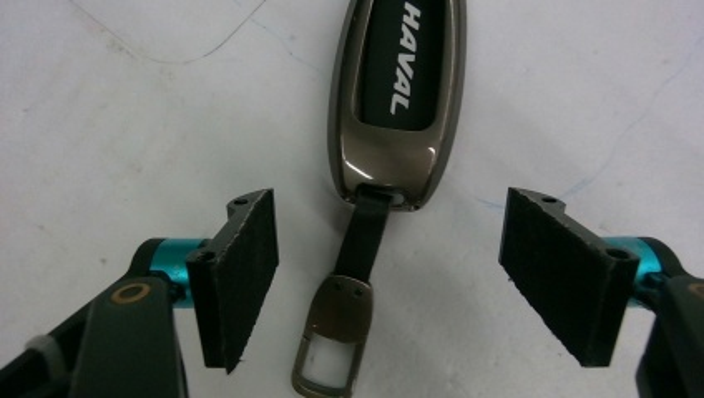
The point at column 580, row 279 closer than the dark car key fob located at column 397, row 100? Answer: yep
Checking: how far is the dark car key fob located at column 397, row 100 from the point at column 410, row 350? Answer: In the real scene, the dark car key fob located at column 397, row 100 and the point at column 410, row 350 are separated by 0.082m, point to point.
Who's farther from the camera here, the point at column 82, row 60 or the point at column 424, row 161? Answer: Of the point at column 82, row 60 and the point at column 424, row 161, the one with the larger depth is the point at column 82, row 60.
does the brushed metal clasp located at column 331, row 349 exceed 0.27m in distance from the camera Answer: nope
Can you tell how far the point at column 462, row 153 is from the camera? Answer: The point at column 462, row 153 lies at roughly 0.124m from the camera.
